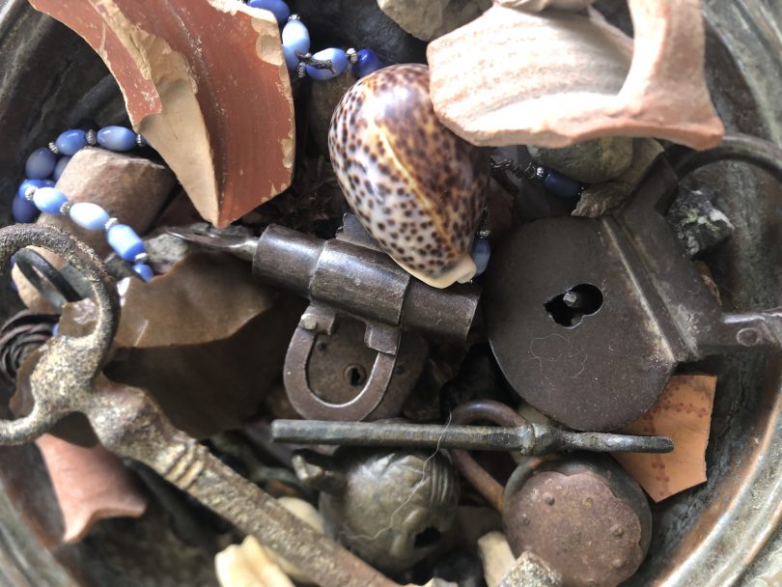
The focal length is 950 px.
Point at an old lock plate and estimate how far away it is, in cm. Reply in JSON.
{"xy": [578, 333], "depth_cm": 32.3}
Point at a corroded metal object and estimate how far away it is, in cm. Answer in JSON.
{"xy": [462, 435], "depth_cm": 31.2}
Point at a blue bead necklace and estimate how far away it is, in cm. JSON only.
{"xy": [79, 211], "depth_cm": 33.4}
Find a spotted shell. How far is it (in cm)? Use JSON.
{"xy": [409, 174], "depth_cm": 29.1}
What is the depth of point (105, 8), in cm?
28.8
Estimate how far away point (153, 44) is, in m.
0.298
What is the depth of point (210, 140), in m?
0.321
